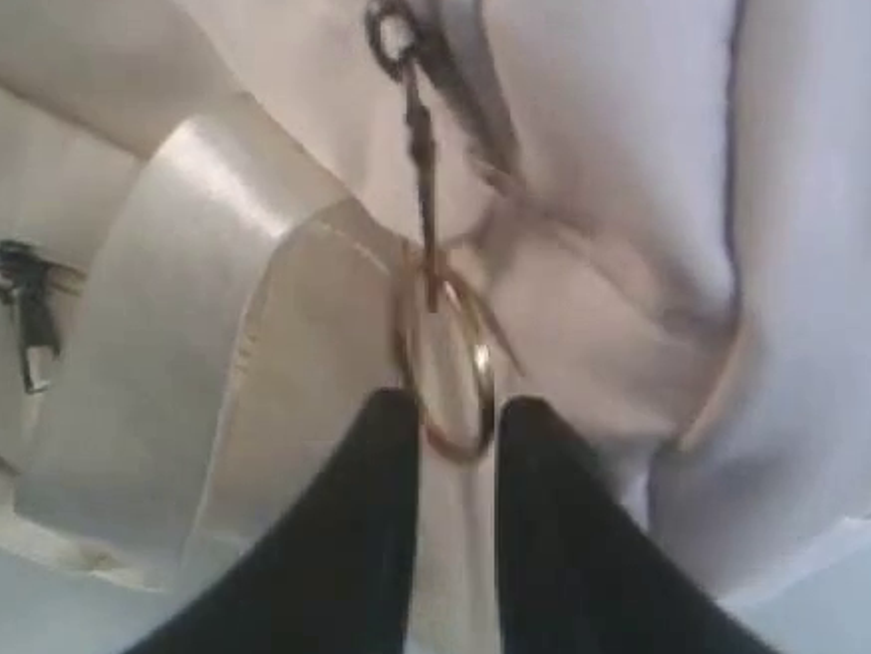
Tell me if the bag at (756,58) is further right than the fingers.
Yes
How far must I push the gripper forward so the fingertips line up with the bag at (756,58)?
Approximately 5.2 cm.
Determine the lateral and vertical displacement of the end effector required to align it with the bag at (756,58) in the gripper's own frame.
4.8 cm to the right and 3.9 cm up.
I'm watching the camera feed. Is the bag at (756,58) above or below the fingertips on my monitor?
Above.
